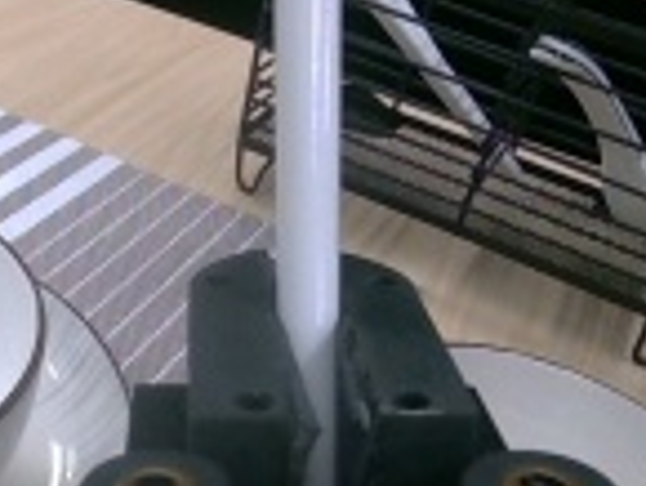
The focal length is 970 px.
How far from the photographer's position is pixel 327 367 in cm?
9.2

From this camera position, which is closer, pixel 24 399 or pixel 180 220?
pixel 24 399

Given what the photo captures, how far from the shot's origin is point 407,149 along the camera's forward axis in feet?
1.613

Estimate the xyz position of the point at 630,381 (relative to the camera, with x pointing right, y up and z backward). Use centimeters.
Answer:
(12.1, -5.6, -40.3)

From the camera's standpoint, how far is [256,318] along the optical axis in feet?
0.311

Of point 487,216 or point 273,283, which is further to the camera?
point 487,216

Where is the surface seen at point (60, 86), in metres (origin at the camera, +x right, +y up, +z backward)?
(-0.139, 0.082, -0.498)

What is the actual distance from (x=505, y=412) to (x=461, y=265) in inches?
8.07

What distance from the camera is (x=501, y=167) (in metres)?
0.493

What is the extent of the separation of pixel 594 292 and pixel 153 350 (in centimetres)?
20.0

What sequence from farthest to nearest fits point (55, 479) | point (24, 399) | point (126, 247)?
point (126, 247) > point (55, 479) > point (24, 399)

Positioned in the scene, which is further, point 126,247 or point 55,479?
point 126,247

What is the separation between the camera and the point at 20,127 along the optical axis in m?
0.454

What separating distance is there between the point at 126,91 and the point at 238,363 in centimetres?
44.6

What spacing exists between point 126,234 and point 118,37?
0.676 feet

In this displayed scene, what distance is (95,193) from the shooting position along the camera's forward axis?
1.386ft

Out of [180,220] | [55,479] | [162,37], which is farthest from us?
[162,37]

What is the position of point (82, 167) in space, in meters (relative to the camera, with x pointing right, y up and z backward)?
(-0.111, 0.035, -0.436)

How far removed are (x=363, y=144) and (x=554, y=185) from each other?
9.5cm

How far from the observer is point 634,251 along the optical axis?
0.465 metres

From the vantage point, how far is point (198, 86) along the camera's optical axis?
53.4 centimetres

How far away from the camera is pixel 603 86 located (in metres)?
0.370

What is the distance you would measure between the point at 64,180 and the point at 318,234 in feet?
1.153
